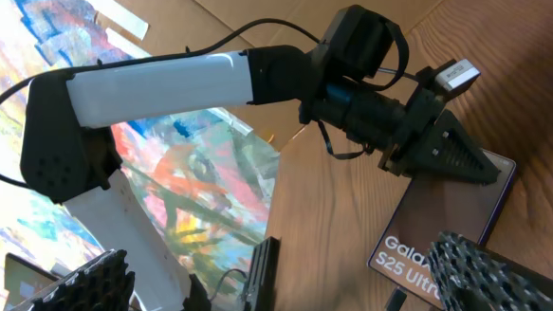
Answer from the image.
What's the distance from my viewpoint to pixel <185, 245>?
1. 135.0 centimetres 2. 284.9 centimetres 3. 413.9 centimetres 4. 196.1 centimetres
1
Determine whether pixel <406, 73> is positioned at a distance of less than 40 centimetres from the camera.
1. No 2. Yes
1
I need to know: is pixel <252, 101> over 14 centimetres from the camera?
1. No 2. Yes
2
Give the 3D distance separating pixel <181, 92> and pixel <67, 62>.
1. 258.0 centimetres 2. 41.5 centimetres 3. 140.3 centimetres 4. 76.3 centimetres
4
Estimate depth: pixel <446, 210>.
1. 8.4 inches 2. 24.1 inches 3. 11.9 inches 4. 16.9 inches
3
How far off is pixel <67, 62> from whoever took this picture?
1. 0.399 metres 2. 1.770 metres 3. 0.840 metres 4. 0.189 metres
3
